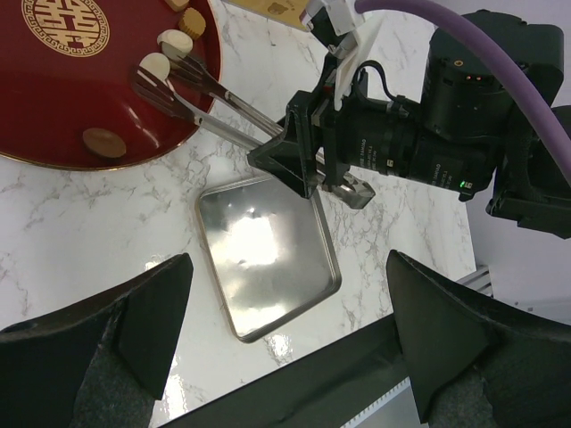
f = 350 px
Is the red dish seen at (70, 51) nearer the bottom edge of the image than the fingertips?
no
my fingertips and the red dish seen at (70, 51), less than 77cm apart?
yes
